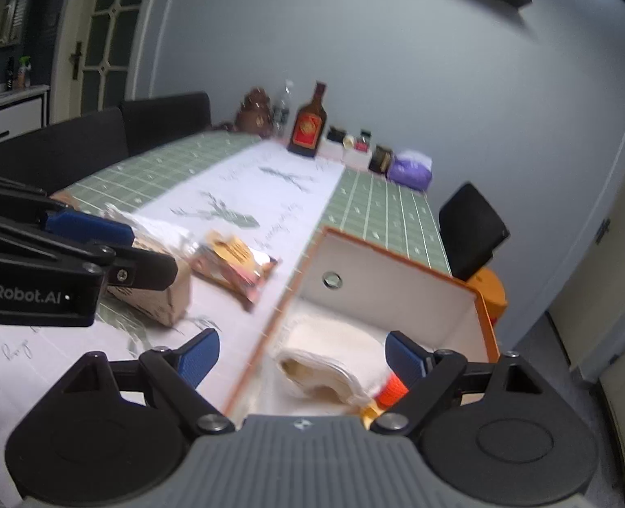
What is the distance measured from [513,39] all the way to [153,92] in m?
1.510

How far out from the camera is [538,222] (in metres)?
1.038

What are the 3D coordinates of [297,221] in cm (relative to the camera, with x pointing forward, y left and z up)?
(59.2, 3.0, 6.4)

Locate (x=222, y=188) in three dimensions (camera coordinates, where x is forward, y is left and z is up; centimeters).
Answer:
(61.9, 19.1, 13.9)

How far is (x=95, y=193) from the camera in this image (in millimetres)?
474

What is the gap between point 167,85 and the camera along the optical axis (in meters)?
1.083

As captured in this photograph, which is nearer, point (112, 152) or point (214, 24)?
point (112, 152)

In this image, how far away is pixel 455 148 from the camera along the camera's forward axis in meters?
0.997

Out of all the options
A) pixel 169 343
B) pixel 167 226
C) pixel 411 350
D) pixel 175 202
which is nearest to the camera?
pixel 411 350

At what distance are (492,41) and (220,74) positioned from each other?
1.054 m

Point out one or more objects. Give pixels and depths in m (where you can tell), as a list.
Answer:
- kraft paper box [154,293]
- snack packet [237,262]: 0.379 m

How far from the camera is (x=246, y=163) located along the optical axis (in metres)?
0.782

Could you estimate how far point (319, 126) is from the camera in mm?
912

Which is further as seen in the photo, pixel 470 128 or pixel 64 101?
pixel 64 101

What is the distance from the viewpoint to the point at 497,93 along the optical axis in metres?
0.853

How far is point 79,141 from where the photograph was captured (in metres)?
0.490

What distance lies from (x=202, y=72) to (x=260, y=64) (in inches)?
10.21

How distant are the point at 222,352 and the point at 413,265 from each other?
239mm
